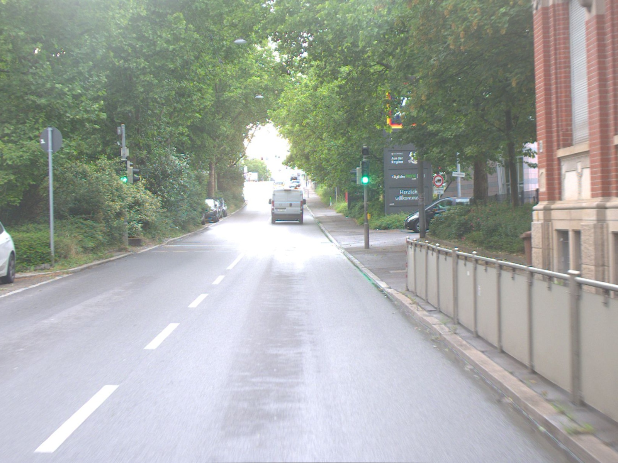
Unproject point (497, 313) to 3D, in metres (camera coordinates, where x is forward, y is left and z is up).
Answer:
(13.66, -1.95, -0.84)

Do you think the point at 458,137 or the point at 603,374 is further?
the point at 458,137

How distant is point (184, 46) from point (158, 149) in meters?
9.57

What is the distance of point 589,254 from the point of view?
65.1 feet

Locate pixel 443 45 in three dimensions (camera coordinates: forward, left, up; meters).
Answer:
(31.61, -3.21, 4.41)

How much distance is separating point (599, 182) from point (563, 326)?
9.77 m

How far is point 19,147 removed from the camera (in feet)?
99.4

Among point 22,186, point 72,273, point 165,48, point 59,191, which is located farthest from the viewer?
point 165,48

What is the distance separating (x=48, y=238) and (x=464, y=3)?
10.9 metres

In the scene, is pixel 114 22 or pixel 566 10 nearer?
pixel 566 10

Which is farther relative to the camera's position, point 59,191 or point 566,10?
point 59,191

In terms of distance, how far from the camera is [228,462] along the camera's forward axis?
7.94m

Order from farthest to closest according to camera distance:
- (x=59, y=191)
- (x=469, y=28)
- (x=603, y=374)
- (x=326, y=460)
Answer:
1. (x=59, y=191)
2. (x=469, y=28)
3. (x=603, y=374)
4. (x=326, y=460)

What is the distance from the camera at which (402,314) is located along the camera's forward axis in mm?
18854

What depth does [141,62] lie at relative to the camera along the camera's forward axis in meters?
49.1

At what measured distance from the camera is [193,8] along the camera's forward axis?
54.7 meters

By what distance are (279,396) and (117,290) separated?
1331 centimetres

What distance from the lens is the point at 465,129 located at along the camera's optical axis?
1684 inches

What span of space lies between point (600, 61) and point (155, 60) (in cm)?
3066

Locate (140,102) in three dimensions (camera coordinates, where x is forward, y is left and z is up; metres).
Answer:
(49.74, 6.35, 4.83)

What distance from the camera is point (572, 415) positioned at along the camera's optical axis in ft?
29.4

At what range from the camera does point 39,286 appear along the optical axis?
25016 mm

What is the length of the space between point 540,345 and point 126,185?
29.8m
